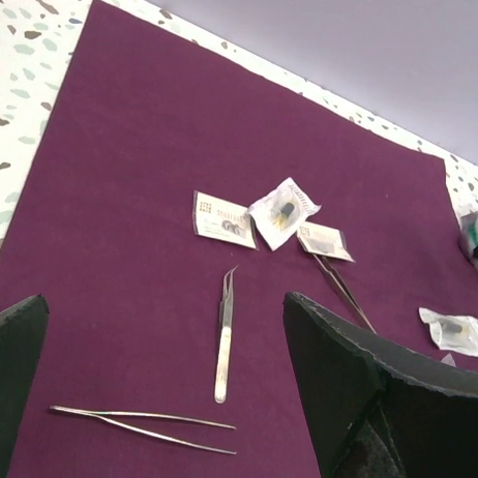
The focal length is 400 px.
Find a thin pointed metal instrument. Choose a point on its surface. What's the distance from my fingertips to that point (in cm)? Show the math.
Where the fingertips would meet: at (165, 299), depth ≈ 14.8 cm
Thin pointed metal instrument: at (228, 281), depth ≈ 36.3 cm
Ahead = object depth - fingertip depth = 36.3 - 14.8 = 21.5 cm
Right of the fingertips ≈ 4.4 cm
Down from the fingertips ≈ 1.9 cm
Total distance = √(ahead² + right² + down²) = √(21.5² + 4.4² + 1.9²) = 22.0 cm
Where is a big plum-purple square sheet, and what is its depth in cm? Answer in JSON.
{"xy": [158, 120], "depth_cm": 43.4}
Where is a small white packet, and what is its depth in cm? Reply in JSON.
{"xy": [460, 333], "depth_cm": 47.2}
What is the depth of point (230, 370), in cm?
31.9
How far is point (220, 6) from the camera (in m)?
0.562
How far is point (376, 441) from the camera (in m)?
0.080
